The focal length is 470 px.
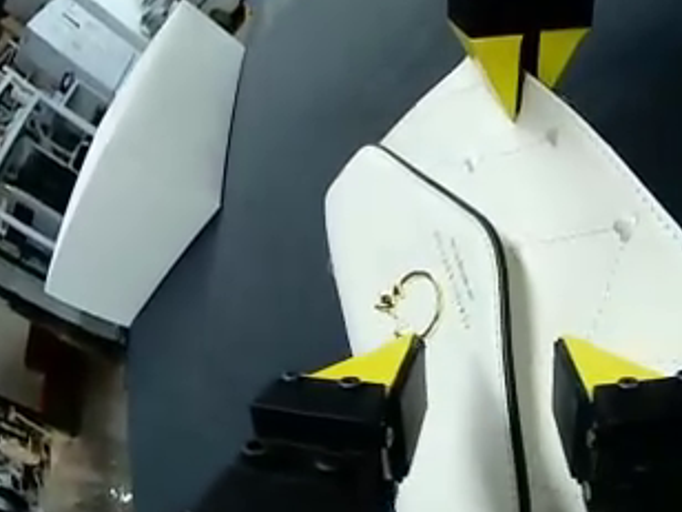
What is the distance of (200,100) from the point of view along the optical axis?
58.7 cm

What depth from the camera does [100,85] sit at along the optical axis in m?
3.898

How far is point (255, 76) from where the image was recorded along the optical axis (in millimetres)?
635

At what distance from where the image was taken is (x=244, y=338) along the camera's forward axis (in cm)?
37.6

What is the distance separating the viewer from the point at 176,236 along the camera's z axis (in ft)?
1.755

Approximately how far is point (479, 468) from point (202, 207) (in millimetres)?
446

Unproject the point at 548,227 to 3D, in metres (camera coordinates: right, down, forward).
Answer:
(0.067, -0.009, 0.142)

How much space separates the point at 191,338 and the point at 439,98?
1.181 ft

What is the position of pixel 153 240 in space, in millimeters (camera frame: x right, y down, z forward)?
(-229, -10, 536)

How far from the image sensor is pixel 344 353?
278 mm

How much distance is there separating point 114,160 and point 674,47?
495 millimetres

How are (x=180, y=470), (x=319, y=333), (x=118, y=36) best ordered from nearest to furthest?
1. (x=319, y=333)
2. (x=180, y=470)
3. (x=118, y=36)

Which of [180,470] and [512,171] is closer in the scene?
[512,171]

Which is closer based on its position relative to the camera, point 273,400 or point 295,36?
point 273,400

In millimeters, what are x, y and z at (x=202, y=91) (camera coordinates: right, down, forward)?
(-201, -210, 600)

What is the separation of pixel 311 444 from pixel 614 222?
103 mm

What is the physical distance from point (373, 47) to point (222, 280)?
259 millimetres

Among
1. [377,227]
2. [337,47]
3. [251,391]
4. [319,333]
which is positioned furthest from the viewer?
[337,47]

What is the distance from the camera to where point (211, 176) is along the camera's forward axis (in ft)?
1.740

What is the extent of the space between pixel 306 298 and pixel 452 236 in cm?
18.3

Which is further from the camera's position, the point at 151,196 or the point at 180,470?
the point at 151,196

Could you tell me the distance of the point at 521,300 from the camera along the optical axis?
140 mm

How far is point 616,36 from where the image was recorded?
0.658 feet
